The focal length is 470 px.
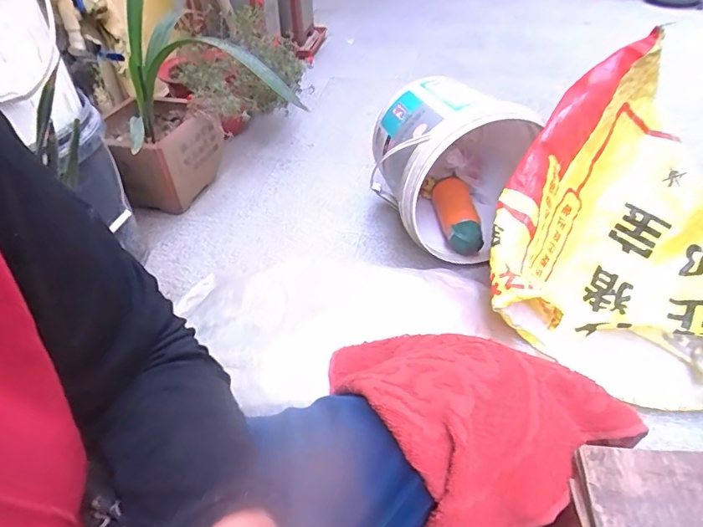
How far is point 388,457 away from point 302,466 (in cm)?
7.1

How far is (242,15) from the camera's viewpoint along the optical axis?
1313 millimetres

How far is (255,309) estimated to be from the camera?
2.186 feet

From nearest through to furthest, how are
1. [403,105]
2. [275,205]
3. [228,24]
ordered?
[403,105] → [275,205] → [228,24]

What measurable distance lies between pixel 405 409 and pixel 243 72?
115.7cm

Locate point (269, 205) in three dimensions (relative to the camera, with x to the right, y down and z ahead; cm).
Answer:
(-20.9, -14.9, 121.1)

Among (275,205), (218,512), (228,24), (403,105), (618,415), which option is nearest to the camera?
(218,512)

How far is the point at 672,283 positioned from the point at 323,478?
2.629 ft

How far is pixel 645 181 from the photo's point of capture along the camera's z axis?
35.46 inches

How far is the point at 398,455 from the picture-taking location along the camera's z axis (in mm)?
343

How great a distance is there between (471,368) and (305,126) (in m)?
1.31

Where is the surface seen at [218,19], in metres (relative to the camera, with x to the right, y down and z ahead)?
(-0.377, -0.692, 1.344)

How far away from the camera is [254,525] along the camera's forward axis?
8.14 inches

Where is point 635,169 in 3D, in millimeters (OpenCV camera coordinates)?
(545, -181, 908)

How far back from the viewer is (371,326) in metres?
0.61

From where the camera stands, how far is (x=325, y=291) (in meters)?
0.65

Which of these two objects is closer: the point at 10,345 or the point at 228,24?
the point at 10,345

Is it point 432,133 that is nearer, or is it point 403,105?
point 432,133

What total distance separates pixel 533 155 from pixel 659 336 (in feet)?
1.21

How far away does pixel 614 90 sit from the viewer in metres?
0.86

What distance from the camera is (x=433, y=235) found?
1.01 metres

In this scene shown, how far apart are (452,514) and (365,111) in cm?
145.7

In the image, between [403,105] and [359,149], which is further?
[359,149]
